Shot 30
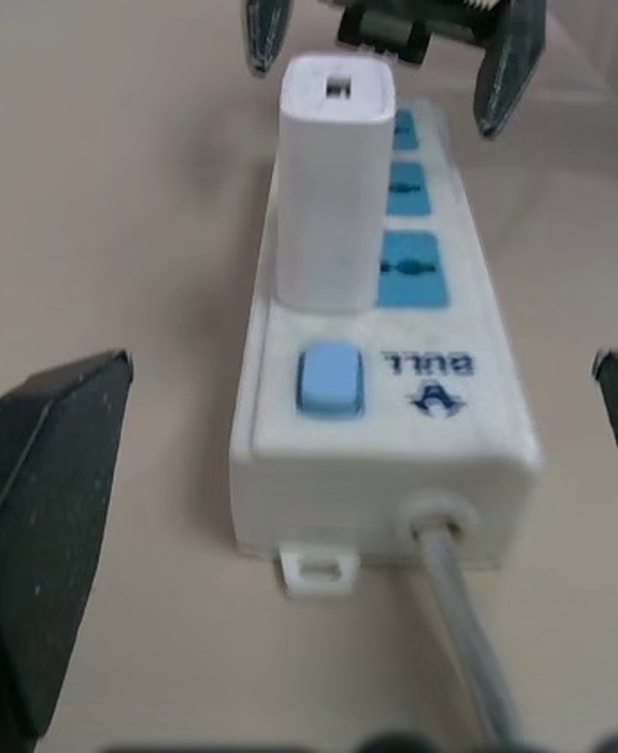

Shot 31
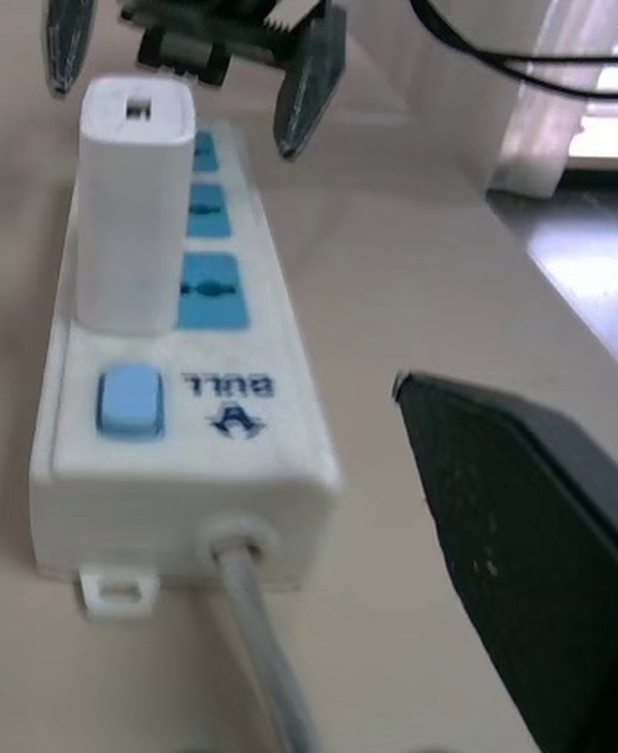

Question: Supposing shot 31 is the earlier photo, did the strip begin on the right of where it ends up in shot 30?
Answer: No

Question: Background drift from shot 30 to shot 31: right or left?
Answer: Left

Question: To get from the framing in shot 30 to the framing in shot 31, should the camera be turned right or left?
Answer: Right

